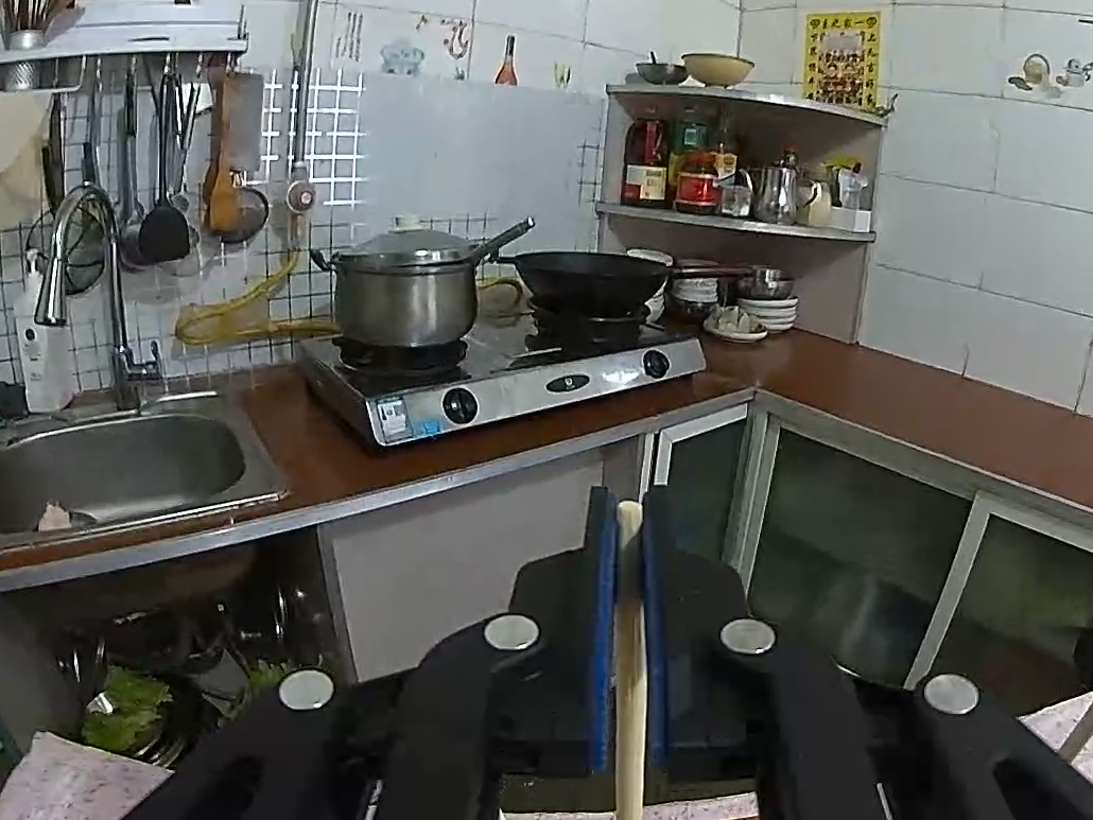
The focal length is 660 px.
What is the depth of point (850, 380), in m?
1.461
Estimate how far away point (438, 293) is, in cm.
100.5
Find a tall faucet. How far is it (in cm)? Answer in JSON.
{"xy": [135, 372], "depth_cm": 88.7}
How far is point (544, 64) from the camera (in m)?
1.492
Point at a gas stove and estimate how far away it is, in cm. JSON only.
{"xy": [512, 367], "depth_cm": 105.7}
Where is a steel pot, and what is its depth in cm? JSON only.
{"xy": [400, 291], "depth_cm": 97.3}
